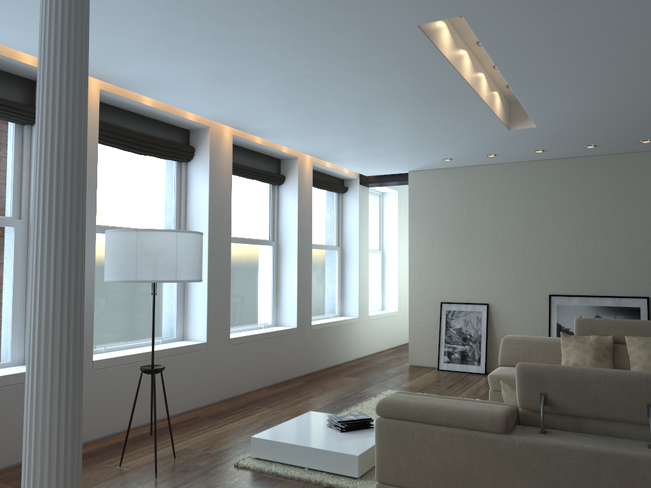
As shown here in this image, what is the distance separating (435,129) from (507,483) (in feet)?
13.4

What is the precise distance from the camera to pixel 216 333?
6.16m

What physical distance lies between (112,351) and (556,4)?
4615 millimetres

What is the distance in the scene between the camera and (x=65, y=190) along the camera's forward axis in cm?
185

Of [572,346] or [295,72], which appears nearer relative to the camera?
[295,72]

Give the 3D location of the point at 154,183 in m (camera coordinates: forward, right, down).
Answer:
(5.90, -1.79, -0.64)

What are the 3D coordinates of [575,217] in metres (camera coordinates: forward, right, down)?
(7.58, 3.36, -0.35)

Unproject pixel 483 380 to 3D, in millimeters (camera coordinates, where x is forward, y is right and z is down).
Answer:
(7453, 2088, 1811)

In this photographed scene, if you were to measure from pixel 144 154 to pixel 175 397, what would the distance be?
8.04ft

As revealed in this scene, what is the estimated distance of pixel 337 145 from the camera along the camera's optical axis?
22.9 feet

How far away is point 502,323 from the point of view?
797 centimetres

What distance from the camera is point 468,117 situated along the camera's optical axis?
567cm

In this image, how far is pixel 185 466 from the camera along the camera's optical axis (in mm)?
4145

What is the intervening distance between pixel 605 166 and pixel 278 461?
583 centimetres

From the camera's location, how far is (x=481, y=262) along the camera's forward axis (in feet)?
26.7

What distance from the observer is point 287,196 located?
7.81m

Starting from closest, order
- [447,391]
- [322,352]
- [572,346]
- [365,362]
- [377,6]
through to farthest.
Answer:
[377,6], [572,346], [447,391], [322,352], [365,362]

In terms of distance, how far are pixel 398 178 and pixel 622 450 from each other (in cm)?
674

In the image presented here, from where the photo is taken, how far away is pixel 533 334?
7.77m

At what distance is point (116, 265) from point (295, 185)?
13.5 feet

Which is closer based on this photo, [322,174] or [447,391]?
[447,391]

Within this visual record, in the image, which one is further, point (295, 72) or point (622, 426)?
point (295, 72)

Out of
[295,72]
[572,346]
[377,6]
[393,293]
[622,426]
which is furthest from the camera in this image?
[393,293]
